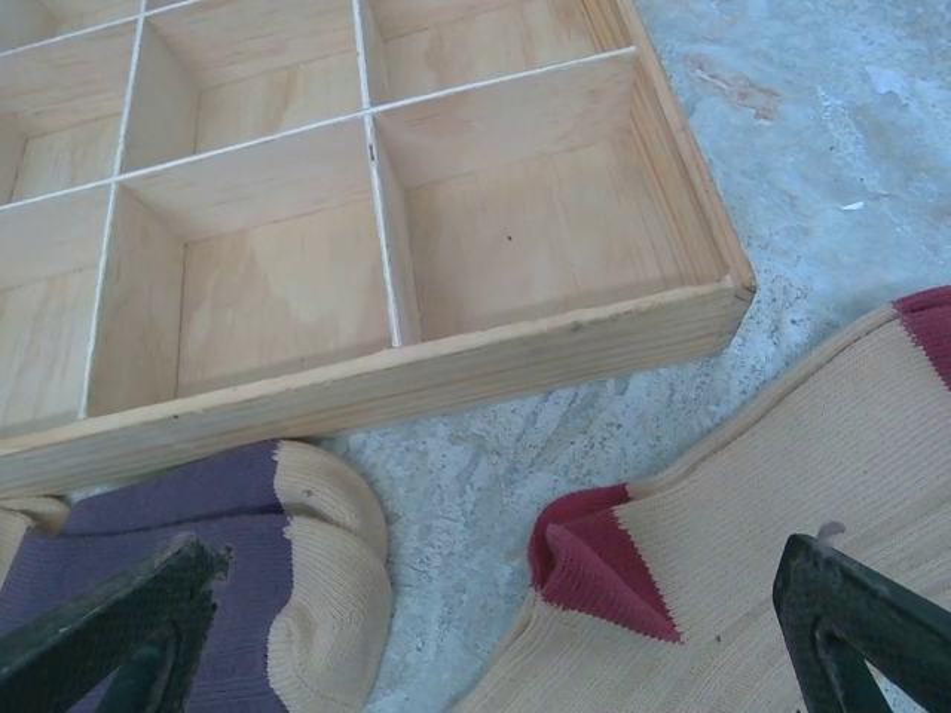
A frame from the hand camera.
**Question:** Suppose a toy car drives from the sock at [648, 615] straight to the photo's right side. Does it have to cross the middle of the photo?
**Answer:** no

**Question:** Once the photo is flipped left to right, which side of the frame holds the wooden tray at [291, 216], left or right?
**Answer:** right

